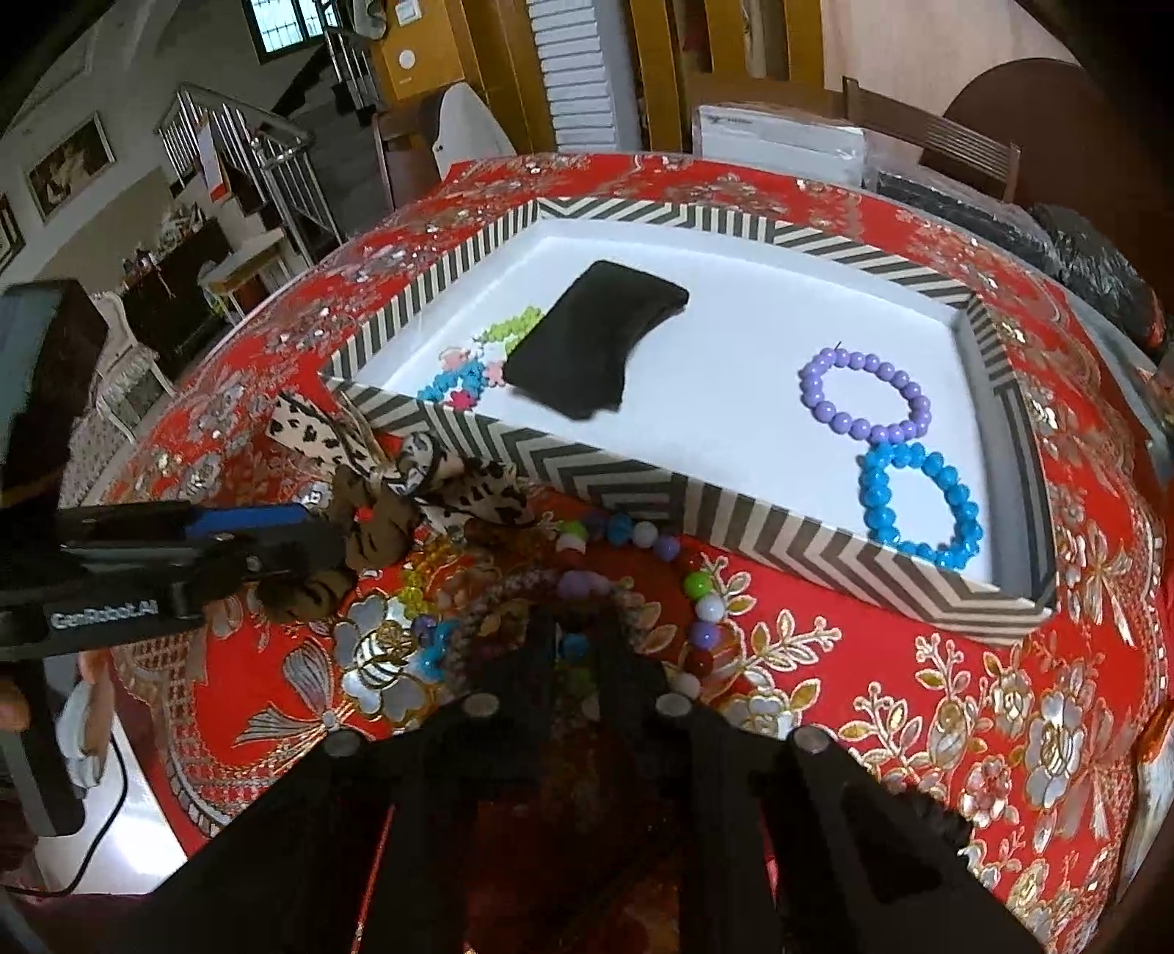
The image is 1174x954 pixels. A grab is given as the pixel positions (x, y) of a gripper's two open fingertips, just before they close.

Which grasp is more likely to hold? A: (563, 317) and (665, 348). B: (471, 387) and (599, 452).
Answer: A

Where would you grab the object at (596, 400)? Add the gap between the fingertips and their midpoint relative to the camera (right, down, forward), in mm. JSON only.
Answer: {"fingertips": [[490, 398], [646, 391]], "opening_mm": 72, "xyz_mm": [0, -48, 196]}

